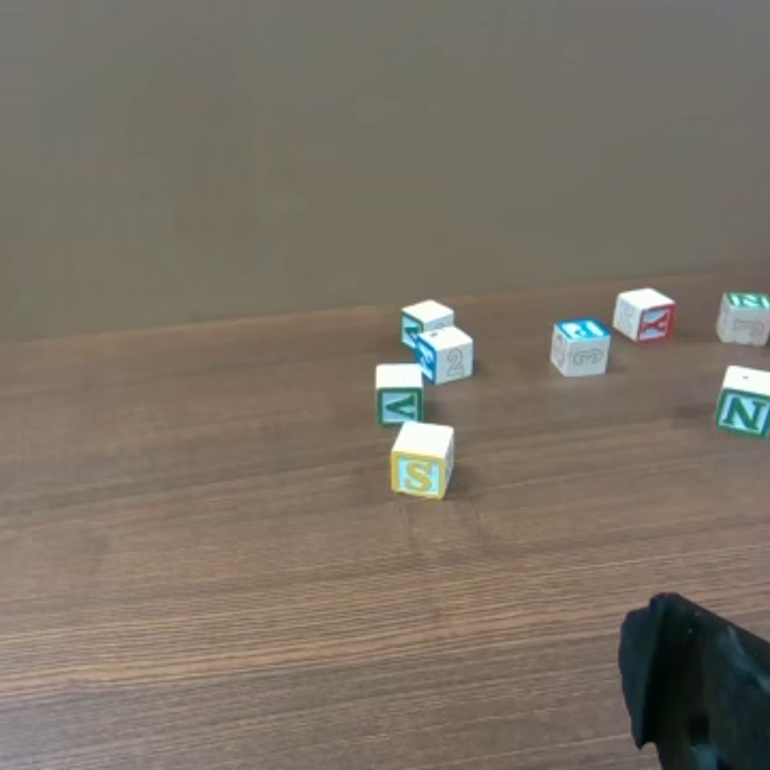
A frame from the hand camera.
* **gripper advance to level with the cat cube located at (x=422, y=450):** 255 mm
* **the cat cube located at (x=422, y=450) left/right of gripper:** Right
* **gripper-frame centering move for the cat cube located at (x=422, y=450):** Right by 62 mm, then down by 126 mm
